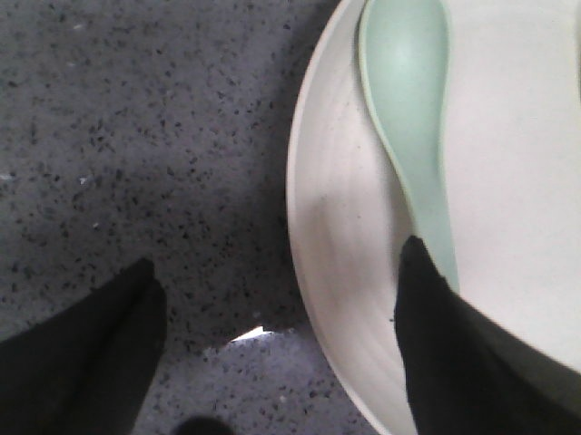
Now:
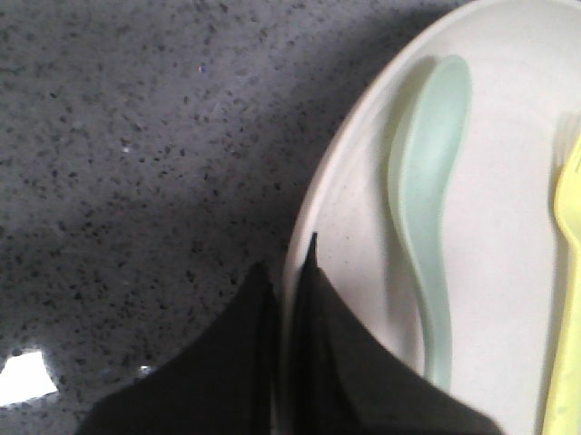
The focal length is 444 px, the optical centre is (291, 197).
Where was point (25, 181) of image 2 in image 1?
[141, 129]
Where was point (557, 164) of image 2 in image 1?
out of view
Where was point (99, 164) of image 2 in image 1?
[201, 115]
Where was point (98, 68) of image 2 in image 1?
[200, 28]
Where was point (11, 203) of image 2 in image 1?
[129, 148]
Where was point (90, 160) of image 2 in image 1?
[194, 112]
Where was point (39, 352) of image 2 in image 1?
hidden
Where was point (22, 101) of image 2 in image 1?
[137, 59]
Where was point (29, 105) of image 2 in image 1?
[143, 62]
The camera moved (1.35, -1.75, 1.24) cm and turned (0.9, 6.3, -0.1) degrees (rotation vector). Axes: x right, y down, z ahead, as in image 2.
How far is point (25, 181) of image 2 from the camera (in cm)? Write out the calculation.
Same point in image 1: (141, 129)
Lens distortion: small
With the camera's turn undone = (141, 129) rotated by (-0.9, -6.3, 0.1) degrees = (85, 133)
Parallax in x = 85 - 25 = 60 px
Pixels from centre = 85 - 291 = -206 px
Depth = (focal length * move right - pixels from centre * move ahead) / parallax = (444 * 1.35 - (-206) * 1.24) / 60 = (599.4 - (-255.44)) / 60 = 854.84 / 60 = 14.2 cm
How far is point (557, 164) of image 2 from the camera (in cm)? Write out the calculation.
Same point in image 1: out of view, so can't triangulate
Depth by eye ~ 20.0 cm
